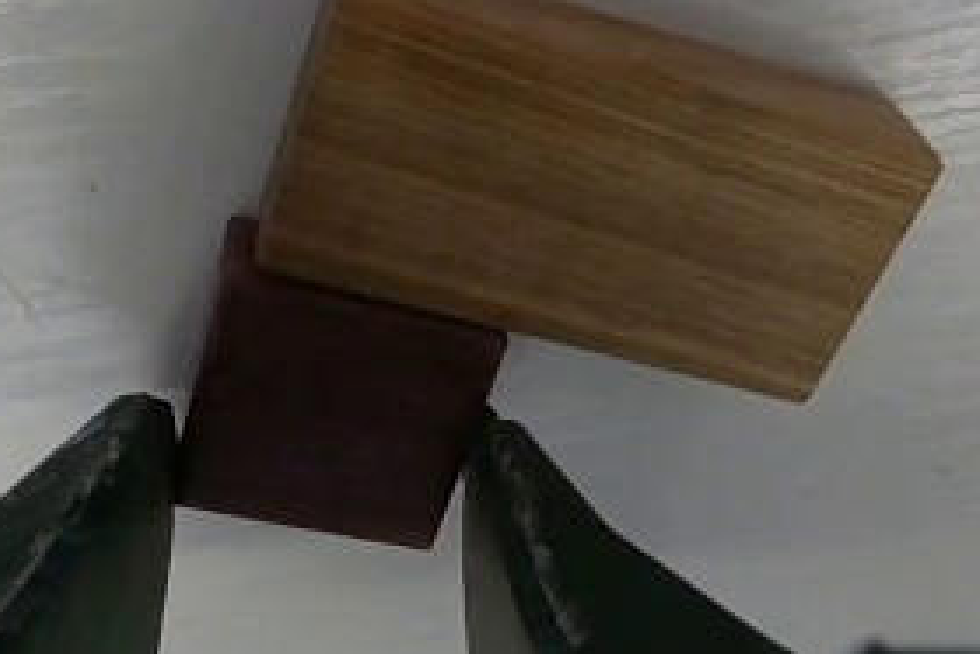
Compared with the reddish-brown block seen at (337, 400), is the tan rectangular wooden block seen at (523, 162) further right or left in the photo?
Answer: right
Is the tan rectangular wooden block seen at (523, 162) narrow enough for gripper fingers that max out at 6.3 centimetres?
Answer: yes
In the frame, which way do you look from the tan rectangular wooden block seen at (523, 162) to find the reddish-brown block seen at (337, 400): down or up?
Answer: down
